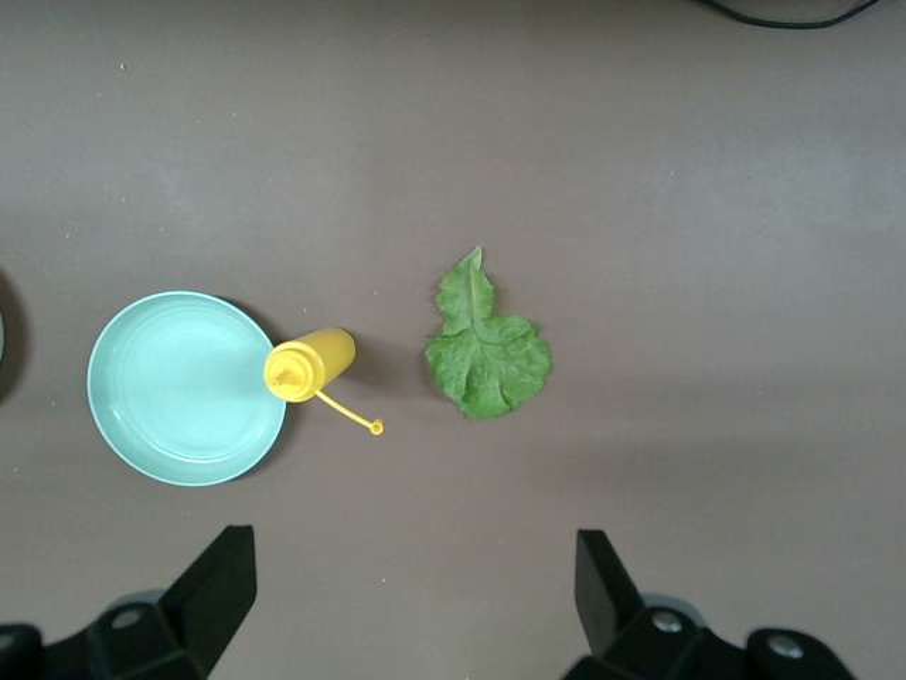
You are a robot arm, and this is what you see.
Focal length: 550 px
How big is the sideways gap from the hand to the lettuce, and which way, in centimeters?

Right: 4.7 cm.

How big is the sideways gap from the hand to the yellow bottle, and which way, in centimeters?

Left: 9.6 cm.

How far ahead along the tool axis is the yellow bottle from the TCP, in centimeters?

25.6 cm.

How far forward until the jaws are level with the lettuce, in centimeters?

39.1 cm.

